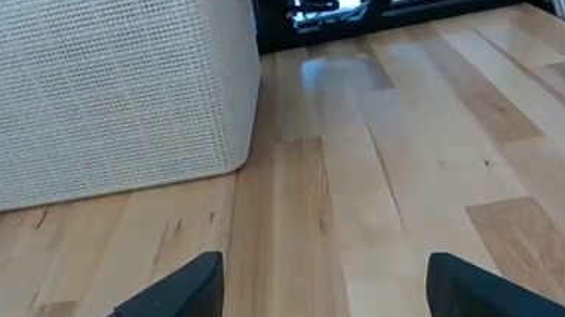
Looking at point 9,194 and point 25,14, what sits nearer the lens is point 25,14.
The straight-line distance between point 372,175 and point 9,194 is 31.9 centimetres.
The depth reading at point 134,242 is 34.0 centimetres.
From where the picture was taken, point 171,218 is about 35.4 centimetres away.
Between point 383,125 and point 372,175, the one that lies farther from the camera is point 383,125.
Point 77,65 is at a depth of 36.0 centimetres.
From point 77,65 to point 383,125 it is 24.0 centimetres.
